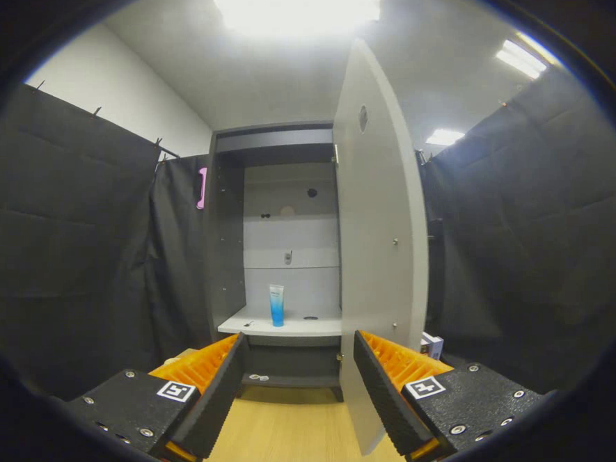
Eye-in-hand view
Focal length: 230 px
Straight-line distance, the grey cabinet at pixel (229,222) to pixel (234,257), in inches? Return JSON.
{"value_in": 2.1}
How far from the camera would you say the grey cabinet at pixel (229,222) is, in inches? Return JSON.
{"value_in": 11.0}
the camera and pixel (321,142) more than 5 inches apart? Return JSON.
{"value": true}
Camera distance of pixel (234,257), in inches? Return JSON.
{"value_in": 11.6}
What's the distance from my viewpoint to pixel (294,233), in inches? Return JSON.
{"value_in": 13.1}
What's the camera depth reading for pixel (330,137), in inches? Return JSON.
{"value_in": 9.9}
